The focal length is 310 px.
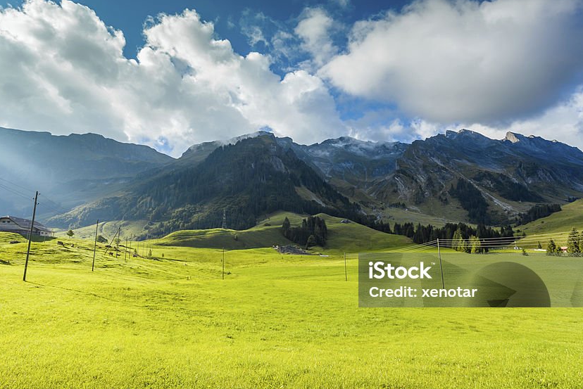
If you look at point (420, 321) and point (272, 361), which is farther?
point (420, 321)

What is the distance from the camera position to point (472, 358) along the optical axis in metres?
15.0

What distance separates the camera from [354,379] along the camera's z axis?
12327mm

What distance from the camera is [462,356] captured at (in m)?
15.7

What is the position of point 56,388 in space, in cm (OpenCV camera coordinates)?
(-869, 723, 1102)

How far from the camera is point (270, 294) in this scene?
54131 millimetres

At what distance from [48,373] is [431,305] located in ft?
152

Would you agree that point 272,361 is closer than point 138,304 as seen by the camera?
Yes

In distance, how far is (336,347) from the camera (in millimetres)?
20606

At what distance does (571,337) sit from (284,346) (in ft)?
67.7

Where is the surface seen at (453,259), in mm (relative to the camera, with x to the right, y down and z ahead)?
(39543, 16267, 74647)

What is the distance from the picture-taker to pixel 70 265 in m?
77.7

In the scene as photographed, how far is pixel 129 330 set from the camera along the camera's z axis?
954 inches

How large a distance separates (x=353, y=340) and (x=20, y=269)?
2605 inches

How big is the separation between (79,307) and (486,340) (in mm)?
35885

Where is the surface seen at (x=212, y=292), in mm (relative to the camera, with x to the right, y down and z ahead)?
(-13916, 17473, 52957)

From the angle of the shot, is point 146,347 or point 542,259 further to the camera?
point 542,259

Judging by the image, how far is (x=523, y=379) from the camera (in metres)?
11.9

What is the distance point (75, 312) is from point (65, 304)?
454 cm

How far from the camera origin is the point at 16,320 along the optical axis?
22447 mm

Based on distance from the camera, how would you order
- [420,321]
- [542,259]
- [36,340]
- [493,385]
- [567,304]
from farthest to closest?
[542,259], [567,304], [420,321], [36,340], [493,385]

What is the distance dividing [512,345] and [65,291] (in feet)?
155

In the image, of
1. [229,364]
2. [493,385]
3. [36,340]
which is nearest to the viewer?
[493,385]
